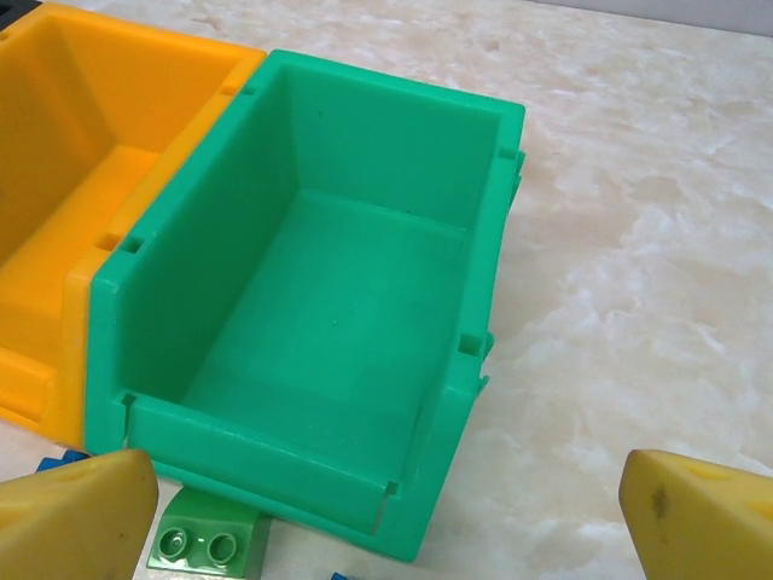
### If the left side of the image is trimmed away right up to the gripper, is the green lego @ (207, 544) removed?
Yes

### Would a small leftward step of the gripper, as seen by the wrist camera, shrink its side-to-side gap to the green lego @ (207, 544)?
Yes

